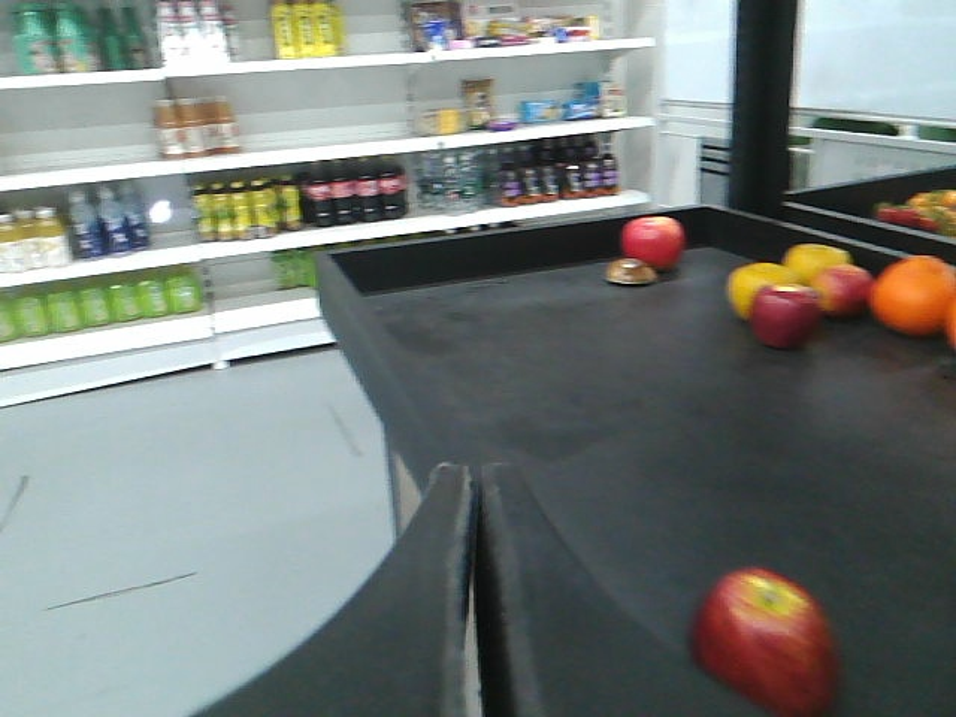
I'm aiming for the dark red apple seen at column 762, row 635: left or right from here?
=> For the dark red apple seen at column 762, row 635, it's right.
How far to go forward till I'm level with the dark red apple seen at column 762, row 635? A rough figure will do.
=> About 19 centimeters.
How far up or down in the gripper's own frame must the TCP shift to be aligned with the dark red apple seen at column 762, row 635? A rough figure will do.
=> The gripper's vertical error to the dark red apple seen at column 762, row 635, expressed in its own frame, is 20 centimeters down.
